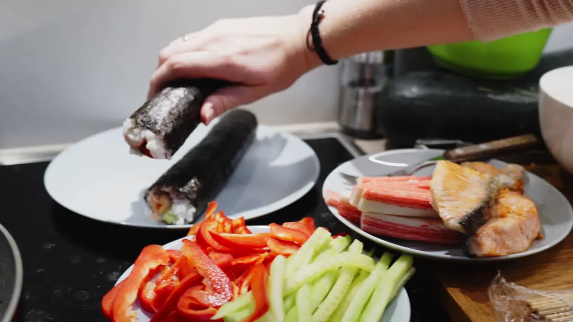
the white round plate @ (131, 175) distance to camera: 80.9 centimeters.
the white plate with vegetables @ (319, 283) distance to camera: 58.0 centimeters.
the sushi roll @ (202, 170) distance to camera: 74.1 centimeters.
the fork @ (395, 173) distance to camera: 75.5 centimeters.
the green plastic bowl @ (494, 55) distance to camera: 86.9 centimeters.
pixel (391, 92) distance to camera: 86.9 centimeters.
